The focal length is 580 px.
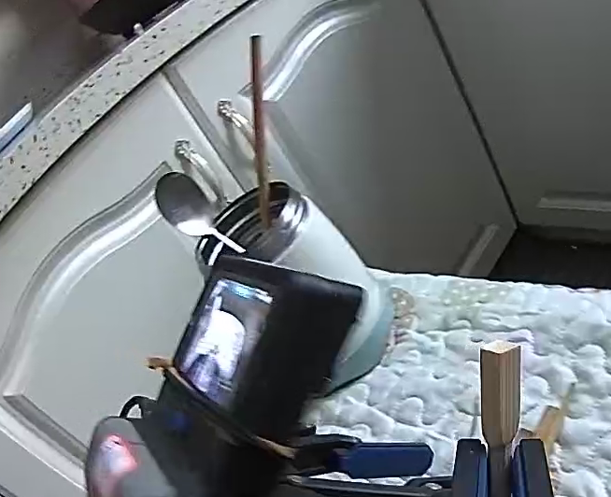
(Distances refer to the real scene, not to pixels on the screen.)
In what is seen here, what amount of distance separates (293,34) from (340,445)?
0.575 meters

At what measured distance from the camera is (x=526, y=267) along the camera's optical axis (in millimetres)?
1060

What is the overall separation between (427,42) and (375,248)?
1.145ft

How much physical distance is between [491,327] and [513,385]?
26.6cm

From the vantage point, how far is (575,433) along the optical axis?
10.67 inches

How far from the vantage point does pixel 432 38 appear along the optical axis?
89.0 centimetres

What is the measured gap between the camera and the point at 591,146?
857 mm

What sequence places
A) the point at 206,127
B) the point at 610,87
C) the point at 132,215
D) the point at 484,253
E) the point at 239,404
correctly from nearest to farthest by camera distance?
the point at 239,404 → the point at 132,215 → the point at 206,127 → the point at 610,87 → the point at 484,253

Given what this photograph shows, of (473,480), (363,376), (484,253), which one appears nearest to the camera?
(473,480)

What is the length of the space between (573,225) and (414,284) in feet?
2.348

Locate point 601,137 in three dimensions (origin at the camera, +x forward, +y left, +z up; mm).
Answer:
(832, -465, 191)

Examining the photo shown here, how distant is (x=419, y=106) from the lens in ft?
2.920

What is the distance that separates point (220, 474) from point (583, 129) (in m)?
0.865

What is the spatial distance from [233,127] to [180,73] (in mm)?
94

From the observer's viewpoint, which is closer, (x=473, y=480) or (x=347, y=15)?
(x=473, y=480)

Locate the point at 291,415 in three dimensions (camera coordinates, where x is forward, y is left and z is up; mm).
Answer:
(185, 6, -54)

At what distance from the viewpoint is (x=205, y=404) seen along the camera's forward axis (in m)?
0.195

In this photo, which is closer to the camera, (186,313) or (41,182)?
(41,182)

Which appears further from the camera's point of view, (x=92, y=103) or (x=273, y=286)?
(x=92, y=103)

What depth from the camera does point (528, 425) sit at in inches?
11.41

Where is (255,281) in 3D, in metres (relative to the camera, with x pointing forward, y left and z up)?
(0.207, 0.018, -0.011)

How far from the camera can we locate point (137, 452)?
0.194 m

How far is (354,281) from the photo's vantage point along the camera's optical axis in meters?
0.392
